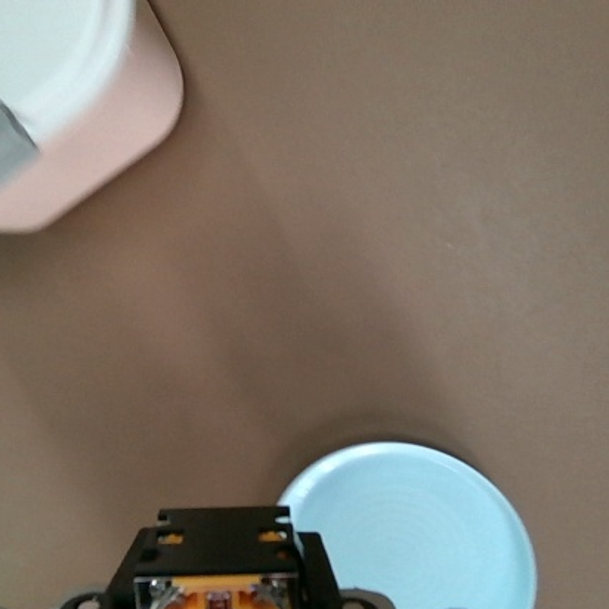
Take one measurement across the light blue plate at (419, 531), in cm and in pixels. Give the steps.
True size ≈ 17.4 cm
Opposite edges: (306, 470), (534, 599)
Apparent size = √((534 − 306)² + (599 − 470)²) = 262 px
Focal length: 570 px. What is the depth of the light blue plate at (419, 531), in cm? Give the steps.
Depth = focal length × true size / apparent size = 570 × 17.4 / 262 = 37.9 cm
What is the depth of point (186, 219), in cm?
42.2
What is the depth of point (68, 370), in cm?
46.3
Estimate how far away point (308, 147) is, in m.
0.393
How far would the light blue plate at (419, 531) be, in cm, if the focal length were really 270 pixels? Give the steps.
Depth = focal length × true size / apparent size = 270 × 17.4 / 262 = 17.9 cm
